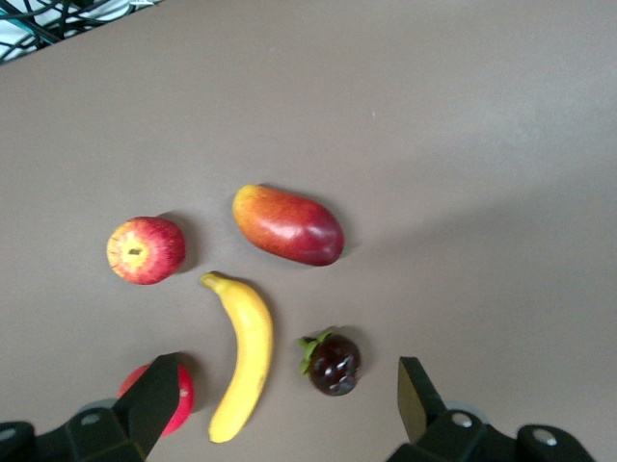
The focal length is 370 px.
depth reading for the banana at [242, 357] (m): 0.39
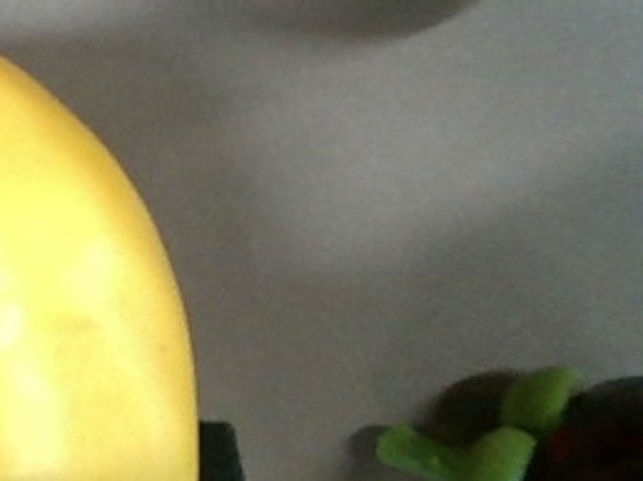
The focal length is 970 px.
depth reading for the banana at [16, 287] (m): 0.12
